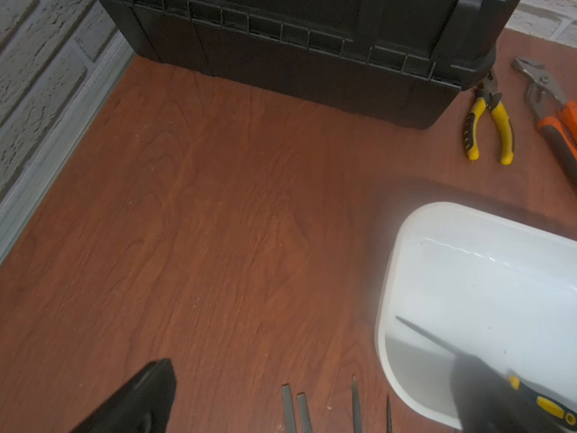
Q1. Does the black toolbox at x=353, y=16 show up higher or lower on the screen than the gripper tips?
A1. The black toolbox at x=353, y=16 is higher in the camera image.

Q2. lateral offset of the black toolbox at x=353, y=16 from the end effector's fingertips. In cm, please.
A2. 3.4 centimeters right, approximately.

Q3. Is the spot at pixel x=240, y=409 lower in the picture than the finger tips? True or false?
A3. True.

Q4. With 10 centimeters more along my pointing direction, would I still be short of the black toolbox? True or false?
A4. true

